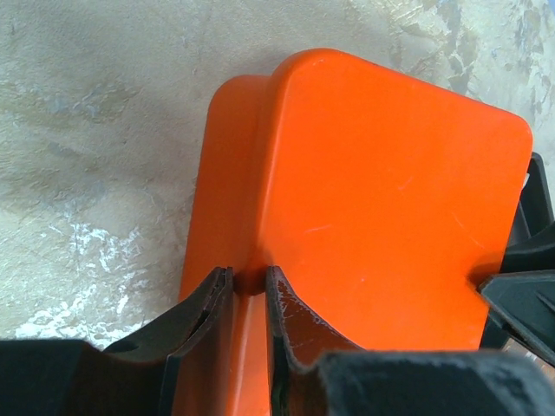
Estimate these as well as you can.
Please give distance of the point at (408, 120) from the box near (389, 199).
Answer: 3.7 cm
How far does the box near (389, 199) lie from the point of view of this shot?
Answer: 17.7 cm
From this vantage point, how far off is the point at (408, 120)?
Answer: 16.8 cm
How far is the point at (236, 211) from me, looking through this camera?
Answer: 14.9 cm
What is the direct line distance between the point at (236, 211) and the point at (360, 340)?
Answer: 10.2 cm
